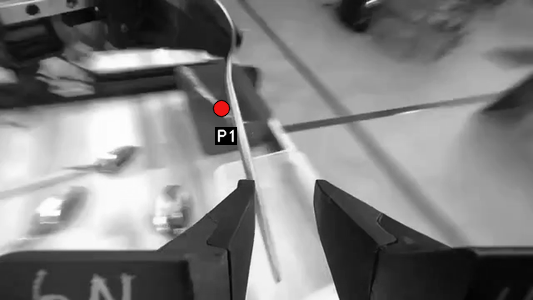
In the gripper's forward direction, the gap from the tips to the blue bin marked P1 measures 42cm.
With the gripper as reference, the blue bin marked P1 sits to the left.
